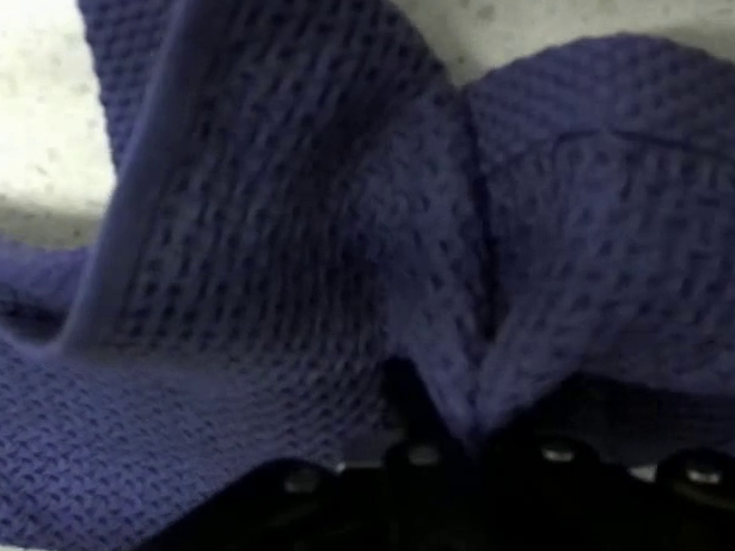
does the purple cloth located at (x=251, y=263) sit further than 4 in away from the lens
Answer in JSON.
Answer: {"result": true}
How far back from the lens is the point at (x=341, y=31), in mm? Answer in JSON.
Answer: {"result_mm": 139}
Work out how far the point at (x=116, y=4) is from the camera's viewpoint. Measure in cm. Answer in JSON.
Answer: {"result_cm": 14.2}
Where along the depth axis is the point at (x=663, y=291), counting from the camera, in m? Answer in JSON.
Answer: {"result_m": 0.133}
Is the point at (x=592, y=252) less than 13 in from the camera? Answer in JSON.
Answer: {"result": true}
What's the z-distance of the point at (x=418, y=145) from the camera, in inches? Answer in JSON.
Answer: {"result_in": 5.8}
